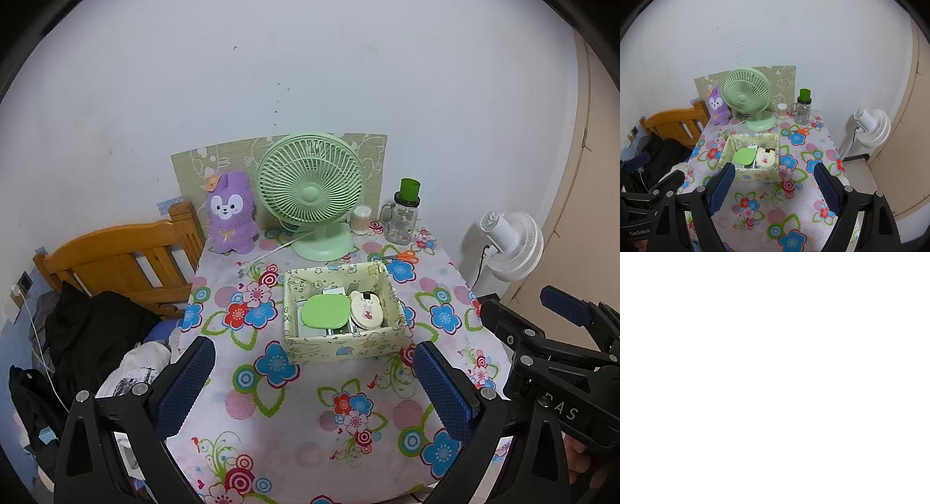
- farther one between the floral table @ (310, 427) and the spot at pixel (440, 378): floral table @ (310, 427)
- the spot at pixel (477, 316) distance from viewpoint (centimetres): 46
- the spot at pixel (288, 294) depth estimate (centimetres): 41
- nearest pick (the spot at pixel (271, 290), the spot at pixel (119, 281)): spot at pixel (271, 290)
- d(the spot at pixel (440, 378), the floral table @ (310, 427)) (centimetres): 33
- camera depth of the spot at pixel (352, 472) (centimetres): 27
